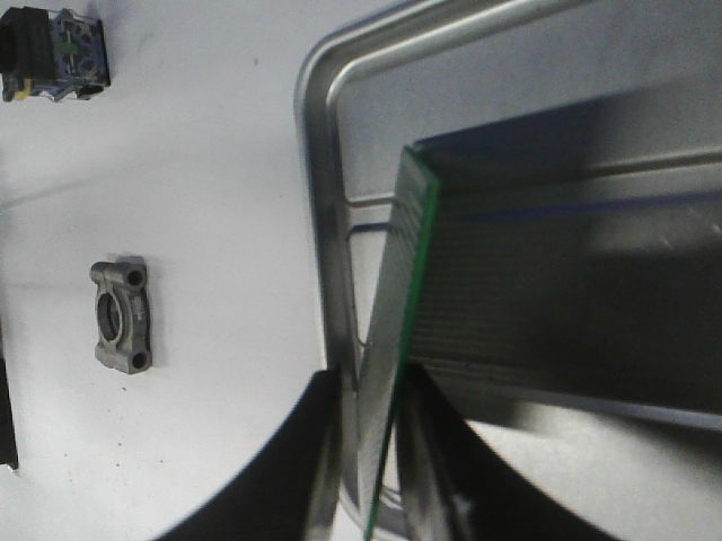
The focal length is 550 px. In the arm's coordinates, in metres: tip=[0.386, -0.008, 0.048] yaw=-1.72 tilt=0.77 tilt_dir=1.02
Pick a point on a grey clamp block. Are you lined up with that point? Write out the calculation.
Grey clamp block: at (121, 299)
Spot straight below the gripper: (392, 401)
Gap right in the image ≈ -0.190 m
Gap up in the image ≈ 0.003 m
Image right, in the arm's axes = (cos(yaw), sin(yaw)) = (cos(-1.72), sin(-1.72)) = (-0.149, -0.989)
Image up, in the arm's axes = (-sin(yaw), cos(yaw)) = (0.989, -0.149)
Move = gap right · image right + gap up · image up = -0.190 · (-0.149, -0.989) + 0.003 · (0.989, -0.149) = (0.031, 0.187) m
Target = tip + move = (0.386, -0.008) + (0.031, 0.187) = (0.417, 0.179) m
Distance to move = √(0.031² + 0.187²) = 0.190 m
Lined up (within 0.02 m)? 0.190 ≥ 0.02, so no
